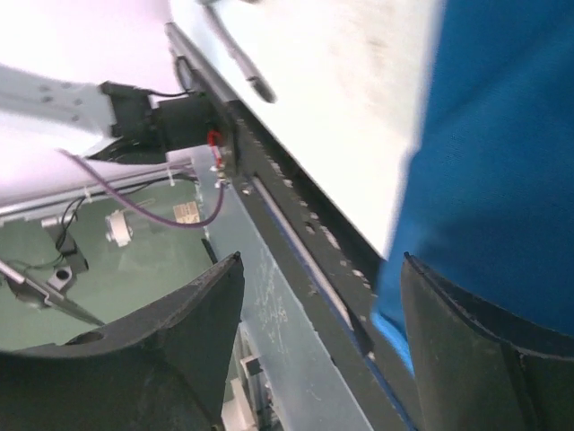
(1) Estimate depth: the spot at pixel (557, 223). A rough figure will do. Reply in plain English.
Solution: Its depth is about 9 centimetres.
(2) depth from camera for the spot at pixel (288, 57)
A rough figure will do. Reply in plain English.
Solution: Maybe 26 centimetres.
(3) closest to cam between the spot at pixel (69, 241) and the spot at pixel (562, 132)? Reply in plain English.
Solution: The spot at pixel (562, 132).
(4) Say which is nearer to the lens: the spot at pixel (211, 186) or the spot at pixel (155, 409). Reply in plain English.
Solution: The nearer one is the spot at pixel (155, 409).
(5) how far away is the spot at pixel (376, 256) from the camera in this shot
A rough figure will do. Reply in plain English.
Solution: Maybe 24 centimetres.
(6) Quick check: how far is the spot at pixel (557, 223) from the spot at pixel (155, 409)? A rough figure will do. Reply in plain English.
Solution: Around 10 centimetres, point to point.
(7) How far is the spot at pixel (562, 132) to the spot at pixel (288, 57)? A rough figure will do. Reply in plain English.
Solution: I'd say 21 centimetres.
